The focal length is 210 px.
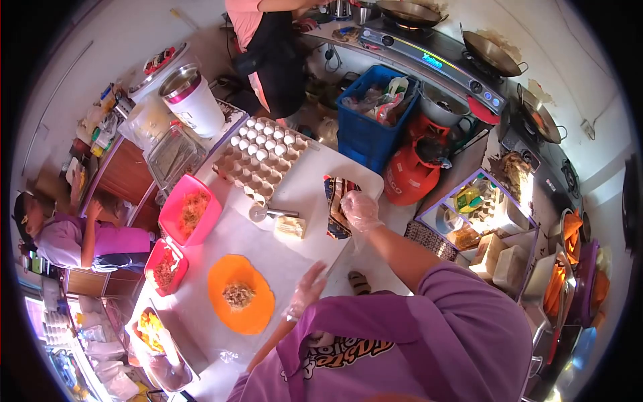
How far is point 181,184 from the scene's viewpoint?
0.584 metres

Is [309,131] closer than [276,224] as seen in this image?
No

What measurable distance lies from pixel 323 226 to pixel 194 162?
0.559 meters

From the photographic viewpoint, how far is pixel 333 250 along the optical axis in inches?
24.50

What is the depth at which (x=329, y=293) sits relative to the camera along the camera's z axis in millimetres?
1199

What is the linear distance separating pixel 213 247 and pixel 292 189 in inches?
13.99

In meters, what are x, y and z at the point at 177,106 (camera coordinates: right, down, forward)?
(-0.500, -0.338, 0.501)

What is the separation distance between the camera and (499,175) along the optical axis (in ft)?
1.942

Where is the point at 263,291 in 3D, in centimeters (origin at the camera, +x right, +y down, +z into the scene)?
(-19.0, 26.3, 57.5)

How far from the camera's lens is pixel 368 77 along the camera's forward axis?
1.118 meters

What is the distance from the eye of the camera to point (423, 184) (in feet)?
3.511

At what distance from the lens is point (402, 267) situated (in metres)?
0.399

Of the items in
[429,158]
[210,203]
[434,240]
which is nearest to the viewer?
[210,203]

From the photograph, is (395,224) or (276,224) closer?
(276,224)

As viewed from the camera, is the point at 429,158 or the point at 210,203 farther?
the point at 429,158

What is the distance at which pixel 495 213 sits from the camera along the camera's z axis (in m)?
0.763

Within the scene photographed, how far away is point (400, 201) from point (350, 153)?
1.491 ft

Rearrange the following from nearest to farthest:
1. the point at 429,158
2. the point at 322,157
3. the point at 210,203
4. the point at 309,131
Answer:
the point at 210,203 → the point at 322,157 → the point at 429,158 → the point at 309,131

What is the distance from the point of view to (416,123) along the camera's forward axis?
3.674 ft

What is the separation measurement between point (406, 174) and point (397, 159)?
105 mm

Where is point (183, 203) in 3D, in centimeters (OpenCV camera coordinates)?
(-52.2, -0.9, 62.7)

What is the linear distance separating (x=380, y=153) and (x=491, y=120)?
0.666 m

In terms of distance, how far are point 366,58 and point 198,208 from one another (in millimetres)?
1423
